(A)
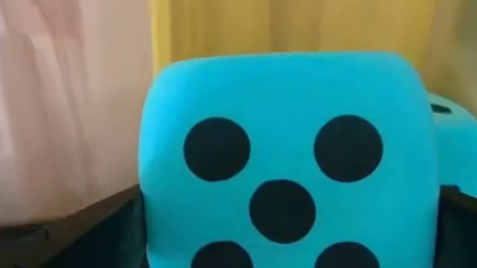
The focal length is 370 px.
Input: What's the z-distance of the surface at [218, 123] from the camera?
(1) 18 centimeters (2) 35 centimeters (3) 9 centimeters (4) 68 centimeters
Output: (3)
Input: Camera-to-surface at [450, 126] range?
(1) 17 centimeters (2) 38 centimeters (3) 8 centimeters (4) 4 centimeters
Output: (1)
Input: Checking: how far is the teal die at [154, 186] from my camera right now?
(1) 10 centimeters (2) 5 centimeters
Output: (1)
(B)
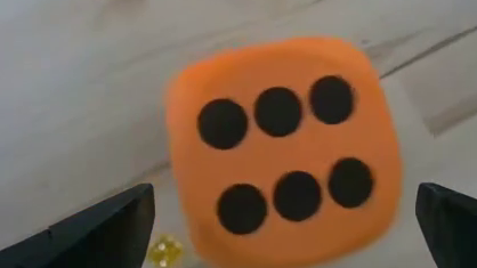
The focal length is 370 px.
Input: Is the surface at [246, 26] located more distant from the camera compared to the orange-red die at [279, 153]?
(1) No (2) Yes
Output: (2)
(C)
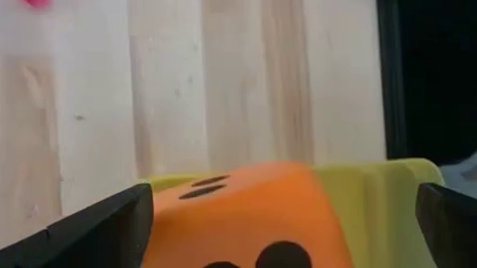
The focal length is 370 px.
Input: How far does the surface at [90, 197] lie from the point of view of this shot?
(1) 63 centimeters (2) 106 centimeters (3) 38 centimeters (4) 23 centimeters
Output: (4)
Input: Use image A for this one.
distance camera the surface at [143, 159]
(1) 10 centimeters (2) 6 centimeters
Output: (1)
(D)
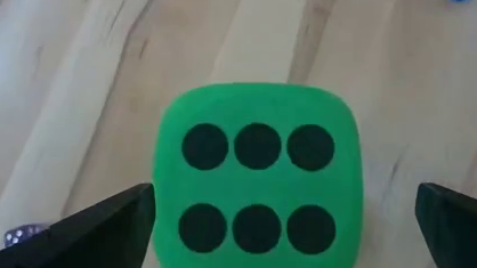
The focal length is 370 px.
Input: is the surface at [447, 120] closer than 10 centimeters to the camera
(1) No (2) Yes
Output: (1)
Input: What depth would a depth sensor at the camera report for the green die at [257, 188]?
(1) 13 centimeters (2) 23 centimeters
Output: (1)
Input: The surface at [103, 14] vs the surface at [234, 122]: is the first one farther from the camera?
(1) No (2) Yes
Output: (2)
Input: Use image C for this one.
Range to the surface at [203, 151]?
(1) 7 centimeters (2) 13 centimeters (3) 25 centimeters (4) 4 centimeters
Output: (3)
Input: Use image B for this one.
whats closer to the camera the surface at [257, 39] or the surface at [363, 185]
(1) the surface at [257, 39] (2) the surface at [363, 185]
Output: (2)
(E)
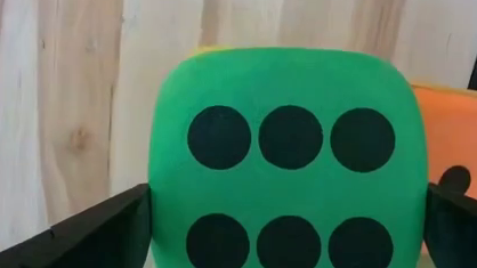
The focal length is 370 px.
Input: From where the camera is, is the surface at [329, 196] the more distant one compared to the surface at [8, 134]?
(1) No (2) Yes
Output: (1)
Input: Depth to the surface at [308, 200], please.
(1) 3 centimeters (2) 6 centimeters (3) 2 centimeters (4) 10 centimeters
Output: (4)
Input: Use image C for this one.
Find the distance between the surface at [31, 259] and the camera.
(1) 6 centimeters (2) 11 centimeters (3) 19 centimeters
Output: (1)
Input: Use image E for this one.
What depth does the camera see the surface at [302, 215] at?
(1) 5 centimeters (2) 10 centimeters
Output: (2)
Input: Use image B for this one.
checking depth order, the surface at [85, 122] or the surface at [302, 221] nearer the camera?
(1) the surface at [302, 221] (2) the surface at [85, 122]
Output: (1)
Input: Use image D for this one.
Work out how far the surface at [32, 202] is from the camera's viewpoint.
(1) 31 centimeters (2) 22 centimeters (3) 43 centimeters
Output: (2)
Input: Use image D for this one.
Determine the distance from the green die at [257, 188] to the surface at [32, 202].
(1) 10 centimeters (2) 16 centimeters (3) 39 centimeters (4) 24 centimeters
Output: (2)
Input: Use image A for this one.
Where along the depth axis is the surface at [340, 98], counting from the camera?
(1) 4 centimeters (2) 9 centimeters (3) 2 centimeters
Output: (2)
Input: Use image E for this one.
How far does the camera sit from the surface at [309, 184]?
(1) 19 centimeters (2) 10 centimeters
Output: (2)
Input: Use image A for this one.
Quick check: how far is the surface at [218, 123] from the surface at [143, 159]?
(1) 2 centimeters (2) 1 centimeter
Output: (1)
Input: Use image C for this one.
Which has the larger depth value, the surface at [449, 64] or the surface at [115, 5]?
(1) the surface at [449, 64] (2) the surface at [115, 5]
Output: (1)
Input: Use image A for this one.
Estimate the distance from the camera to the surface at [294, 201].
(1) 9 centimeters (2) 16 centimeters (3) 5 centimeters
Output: (1)
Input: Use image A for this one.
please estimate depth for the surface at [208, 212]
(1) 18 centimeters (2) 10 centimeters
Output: (2)
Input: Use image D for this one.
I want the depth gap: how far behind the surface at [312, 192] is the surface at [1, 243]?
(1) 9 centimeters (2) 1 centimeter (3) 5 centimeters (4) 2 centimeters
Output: (1)
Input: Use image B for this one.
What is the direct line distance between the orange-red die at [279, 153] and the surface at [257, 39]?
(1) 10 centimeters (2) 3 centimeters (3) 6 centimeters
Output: (1)
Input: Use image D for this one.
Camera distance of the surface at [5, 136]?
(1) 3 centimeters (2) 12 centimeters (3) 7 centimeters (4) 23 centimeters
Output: (4)
